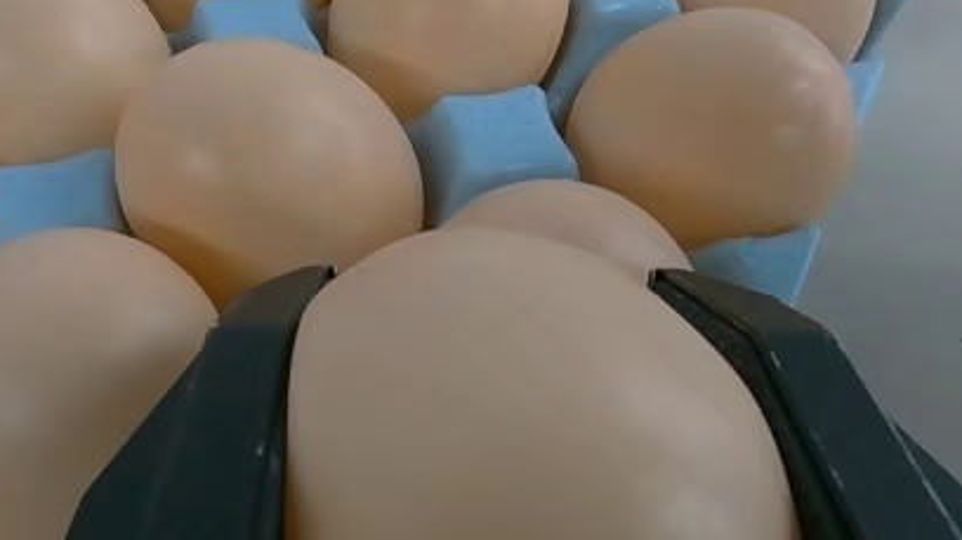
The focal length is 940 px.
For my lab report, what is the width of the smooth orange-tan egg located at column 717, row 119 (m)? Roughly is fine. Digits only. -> 0.04
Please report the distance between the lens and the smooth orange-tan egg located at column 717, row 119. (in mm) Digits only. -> 136
